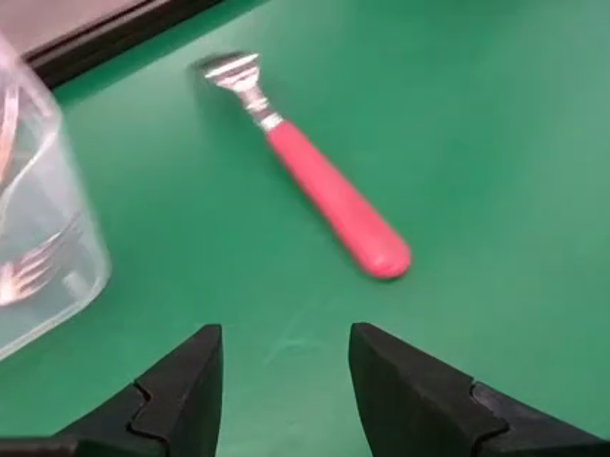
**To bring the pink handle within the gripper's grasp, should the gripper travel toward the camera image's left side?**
No.

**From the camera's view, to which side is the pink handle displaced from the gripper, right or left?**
Right.

